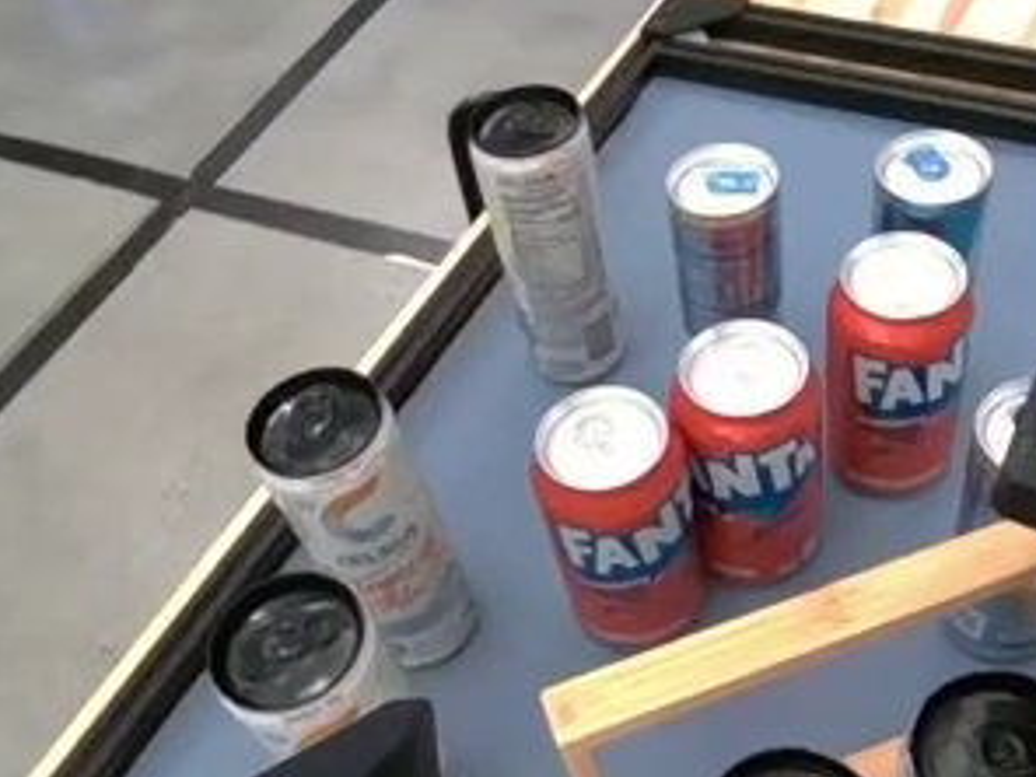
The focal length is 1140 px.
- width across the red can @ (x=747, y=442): 6 centimeters
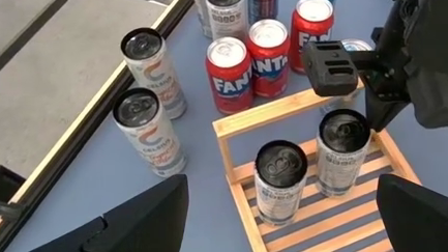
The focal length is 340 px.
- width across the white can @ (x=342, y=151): 5 centimeters
